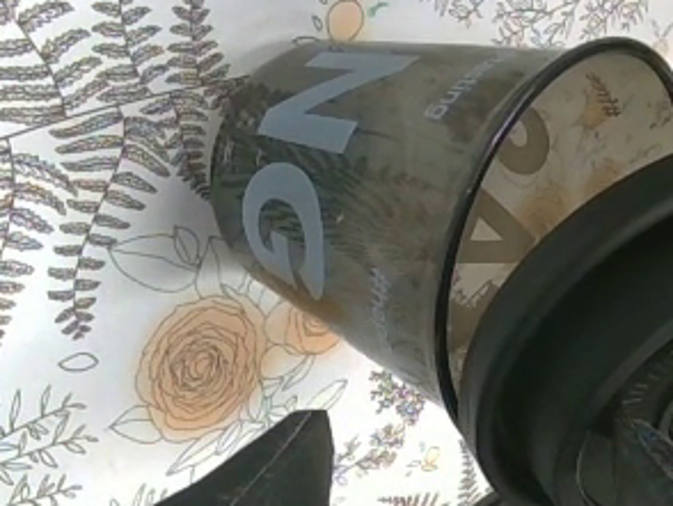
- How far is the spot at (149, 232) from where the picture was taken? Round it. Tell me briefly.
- That's 0.22 metres.
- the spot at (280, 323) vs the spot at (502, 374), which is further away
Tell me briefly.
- That would be the spot at (280, 323).
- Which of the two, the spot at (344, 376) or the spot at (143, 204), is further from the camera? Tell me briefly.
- Farther: the spot at (344, 376)
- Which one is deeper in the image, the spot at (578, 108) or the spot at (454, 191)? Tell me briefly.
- The spot at (578, 108) lies farther out.
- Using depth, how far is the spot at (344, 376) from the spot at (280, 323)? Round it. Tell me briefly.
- The distance is about 0.04 metres.
